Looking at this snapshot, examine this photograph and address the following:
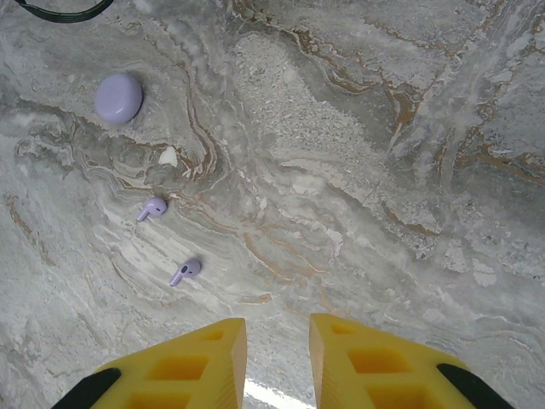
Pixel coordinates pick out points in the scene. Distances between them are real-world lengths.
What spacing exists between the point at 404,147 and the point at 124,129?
25.8 cm

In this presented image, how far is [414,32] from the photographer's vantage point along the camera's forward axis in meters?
0.237

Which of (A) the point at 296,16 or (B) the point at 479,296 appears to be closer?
(B) the point at 479,296

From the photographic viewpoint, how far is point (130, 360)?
0.068 metres

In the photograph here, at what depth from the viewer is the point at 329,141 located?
0.807 ft

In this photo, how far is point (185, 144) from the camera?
295 millimetres

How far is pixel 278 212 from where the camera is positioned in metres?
0.251

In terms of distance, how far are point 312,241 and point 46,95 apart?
0.358m

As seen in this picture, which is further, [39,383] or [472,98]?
[39,383]

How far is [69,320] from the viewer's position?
1.012 ft

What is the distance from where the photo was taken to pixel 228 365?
66 millimetres

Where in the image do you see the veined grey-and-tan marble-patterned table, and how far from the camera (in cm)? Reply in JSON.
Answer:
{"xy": [384, 170], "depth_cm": 22.8}

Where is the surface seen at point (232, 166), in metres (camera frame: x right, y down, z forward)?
(-0.034, -0.031, 0.273)

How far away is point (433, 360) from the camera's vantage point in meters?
0.064

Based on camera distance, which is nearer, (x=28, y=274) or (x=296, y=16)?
(x=296, y=16)

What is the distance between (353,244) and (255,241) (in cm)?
7.4

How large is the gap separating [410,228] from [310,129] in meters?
0.102

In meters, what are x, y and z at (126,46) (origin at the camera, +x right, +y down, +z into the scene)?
(-0.154, -0.166, 0.346)
